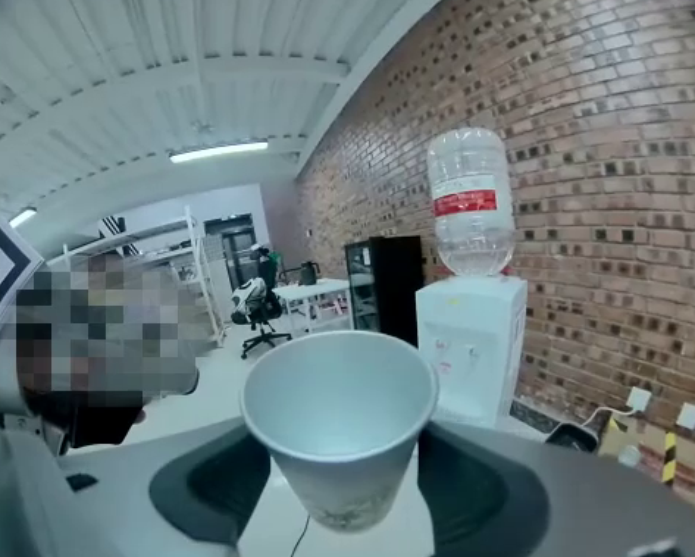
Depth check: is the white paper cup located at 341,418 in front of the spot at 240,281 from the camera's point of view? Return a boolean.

true

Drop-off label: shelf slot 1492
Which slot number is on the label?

1492

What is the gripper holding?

A paper cup

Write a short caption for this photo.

A robot gripper holds a cup near a water dispenser beside a brick wall.

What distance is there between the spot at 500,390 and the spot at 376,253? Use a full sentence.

A straight line from the spot at 500,390 to the spot at 376,253 would be 0.93m long.

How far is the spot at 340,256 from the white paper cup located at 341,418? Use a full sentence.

Taking depth into account, the spot at 340,256 and the white paper cup located at 341,418 are 2.59m apart.

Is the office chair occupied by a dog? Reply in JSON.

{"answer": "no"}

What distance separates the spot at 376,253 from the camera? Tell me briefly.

Measured from the camera, the spot at 376,253 is 1.27m away.

